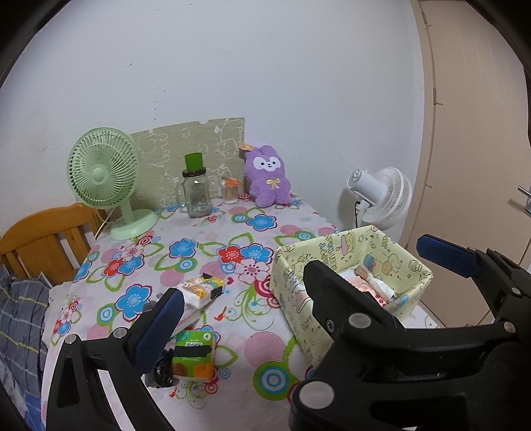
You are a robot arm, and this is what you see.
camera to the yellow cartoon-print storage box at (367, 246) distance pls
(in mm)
about 342 millimetres
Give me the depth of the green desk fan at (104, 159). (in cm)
about 33.3 centimetres
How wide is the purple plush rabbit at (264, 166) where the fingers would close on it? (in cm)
about 11.5 centimetres
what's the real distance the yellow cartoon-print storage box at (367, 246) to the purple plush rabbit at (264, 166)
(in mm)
about 409 millimetres
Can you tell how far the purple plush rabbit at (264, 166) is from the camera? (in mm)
about 620 millimetres
